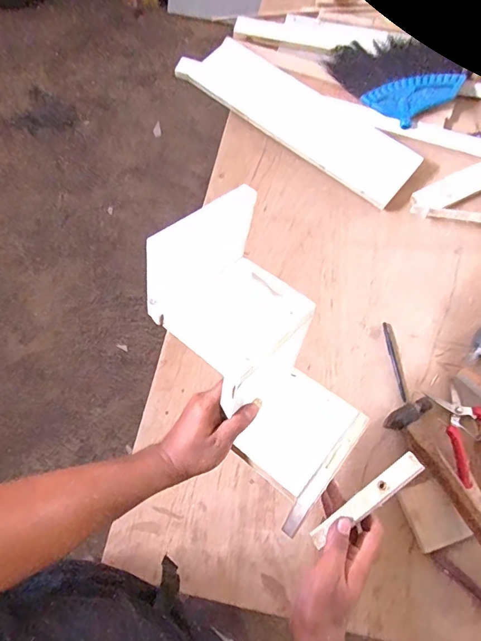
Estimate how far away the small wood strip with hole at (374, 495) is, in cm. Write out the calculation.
Edge pixels: (313, 544), (418, 459)
True span ≈ 14.4 cm
Span in the image = √((418 − 313)² + (544 − 459)²) = 135 px
Focal length ≈ 420 px
Depth = focal length × true span ÷ span in the image = 420 × 14.4 ÷ 135 = 44.8 cm
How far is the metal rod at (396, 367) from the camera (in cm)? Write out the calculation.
Edge pixels: (386, 322), (405, 403)
True span ≈ 15.0 cm
Span in the image = √((405 − 386)² + (403 − 322)²) = 83 px
Depth = focal length × true span ÷ span in the image = 420 × 15.0 ÷ 83 = 75.9 cm
